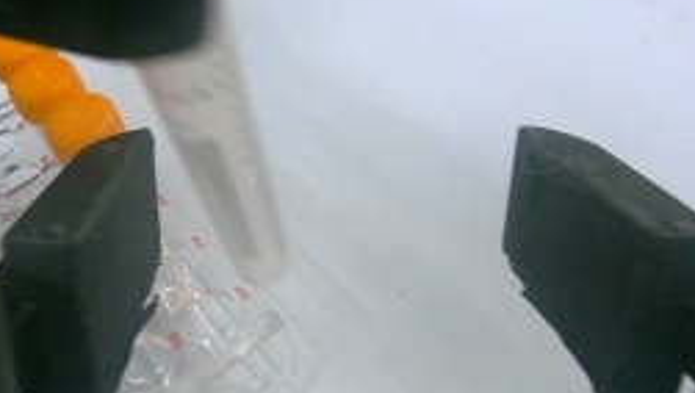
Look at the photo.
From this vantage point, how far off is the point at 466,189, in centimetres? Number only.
29.4

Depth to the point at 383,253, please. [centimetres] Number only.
27.4

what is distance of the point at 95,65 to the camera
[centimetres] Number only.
35.9

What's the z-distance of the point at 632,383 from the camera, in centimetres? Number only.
7.8

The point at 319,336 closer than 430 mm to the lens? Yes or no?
yes

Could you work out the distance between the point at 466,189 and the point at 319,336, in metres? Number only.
0.101

